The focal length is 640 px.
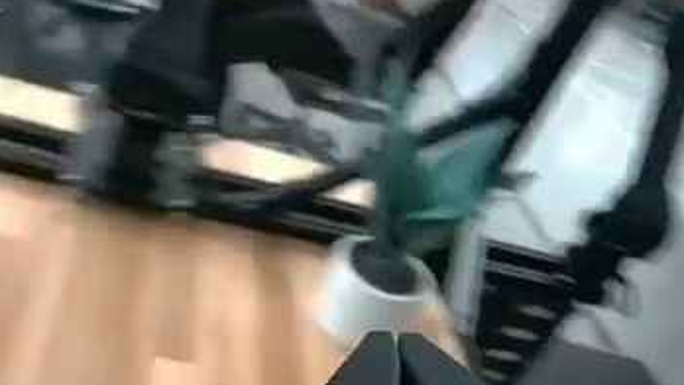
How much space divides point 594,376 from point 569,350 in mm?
126

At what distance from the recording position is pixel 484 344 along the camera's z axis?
0.86 metres

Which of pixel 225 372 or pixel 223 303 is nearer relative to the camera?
pixel 225 372

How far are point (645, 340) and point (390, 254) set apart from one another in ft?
7.99

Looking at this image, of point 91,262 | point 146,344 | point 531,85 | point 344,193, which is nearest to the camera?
point 146,344

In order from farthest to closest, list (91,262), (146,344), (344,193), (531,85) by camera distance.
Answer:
(344,193) > (531,85) > (91,262) > (146,344)

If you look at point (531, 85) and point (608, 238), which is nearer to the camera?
point (531, 85)

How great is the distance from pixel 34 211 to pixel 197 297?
17.5 cm

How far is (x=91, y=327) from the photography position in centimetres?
51.3

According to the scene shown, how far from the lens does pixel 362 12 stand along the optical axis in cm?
207.0

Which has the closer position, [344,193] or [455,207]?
[455,207]

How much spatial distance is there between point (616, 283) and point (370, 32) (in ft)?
4.70

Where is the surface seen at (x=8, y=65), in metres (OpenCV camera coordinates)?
(-1.143, -0.431, 2.236)

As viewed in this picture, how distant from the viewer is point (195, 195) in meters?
0.68

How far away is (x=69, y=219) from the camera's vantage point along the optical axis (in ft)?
2.00

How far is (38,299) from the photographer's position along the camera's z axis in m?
0.52

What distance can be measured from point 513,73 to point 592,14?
0.294 feet

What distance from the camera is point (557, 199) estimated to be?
10.177 ft

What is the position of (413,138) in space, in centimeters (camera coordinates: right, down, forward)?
(6.1, -4.5, 54.9)

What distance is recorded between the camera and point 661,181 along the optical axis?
2.694 ft

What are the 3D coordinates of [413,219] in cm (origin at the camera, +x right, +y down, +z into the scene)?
(6.2, 2.4, 54.6)

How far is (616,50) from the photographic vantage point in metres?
5.05

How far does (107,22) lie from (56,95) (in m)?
2.09
